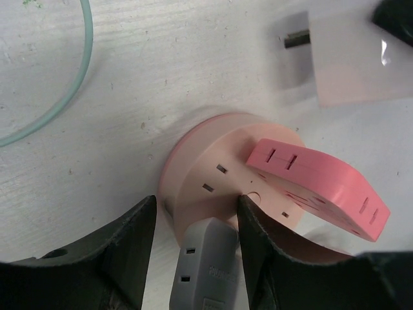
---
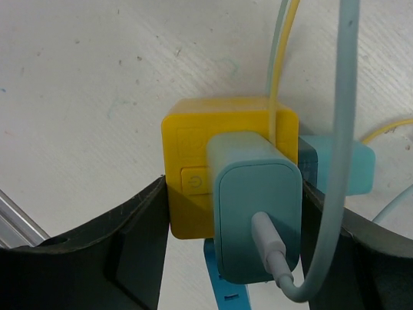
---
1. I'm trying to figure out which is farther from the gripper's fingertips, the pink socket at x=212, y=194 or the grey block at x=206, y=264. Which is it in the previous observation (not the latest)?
the grey block
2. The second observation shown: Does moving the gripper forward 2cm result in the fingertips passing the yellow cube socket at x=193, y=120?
yes
